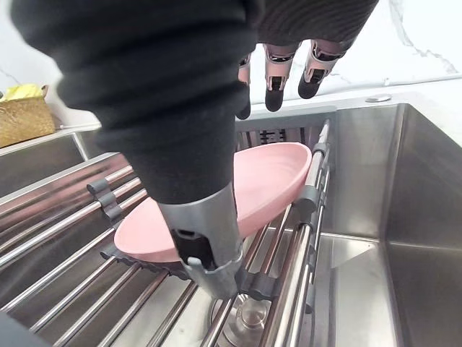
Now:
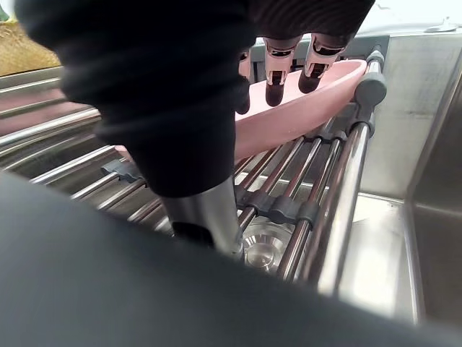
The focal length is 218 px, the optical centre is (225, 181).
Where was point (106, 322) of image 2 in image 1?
out of view
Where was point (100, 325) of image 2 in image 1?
out of view
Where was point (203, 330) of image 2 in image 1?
out of view
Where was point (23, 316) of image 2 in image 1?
out of view
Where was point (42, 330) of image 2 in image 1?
out of view
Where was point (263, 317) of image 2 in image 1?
out of view
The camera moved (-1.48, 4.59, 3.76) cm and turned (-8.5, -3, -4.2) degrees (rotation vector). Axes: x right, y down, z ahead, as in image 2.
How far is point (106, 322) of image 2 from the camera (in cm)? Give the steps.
Match in image 1: out of view, so can't triangulate
Estimated depth ≈ 3.9 cm
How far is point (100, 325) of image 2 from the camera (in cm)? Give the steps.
Match in image 1: out of view, so can't triangulate
Estimated depth ≈ 3.9 cm
